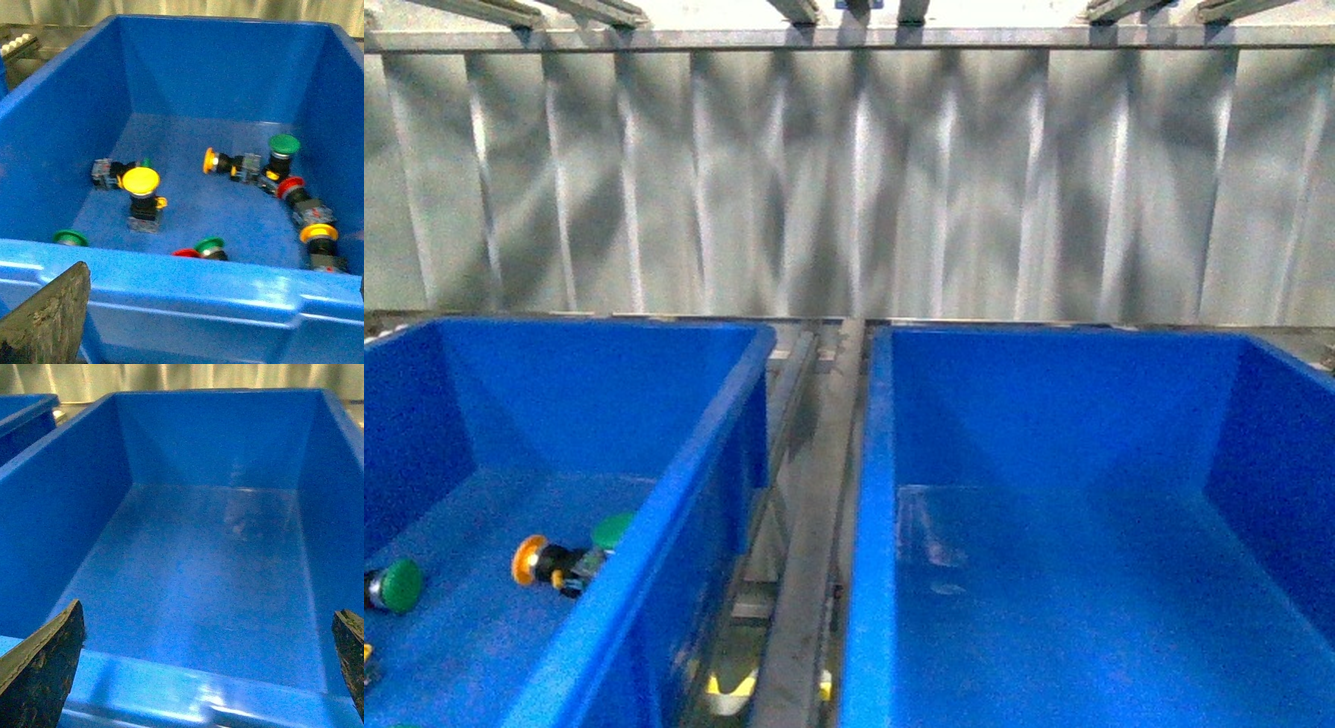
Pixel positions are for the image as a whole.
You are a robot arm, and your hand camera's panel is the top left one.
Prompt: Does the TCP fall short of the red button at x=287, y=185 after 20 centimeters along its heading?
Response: Yes

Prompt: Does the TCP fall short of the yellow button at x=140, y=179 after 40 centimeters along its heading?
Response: No

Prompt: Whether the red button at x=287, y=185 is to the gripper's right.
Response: Yes

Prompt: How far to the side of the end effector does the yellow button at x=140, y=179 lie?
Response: 6.4 centimeters left

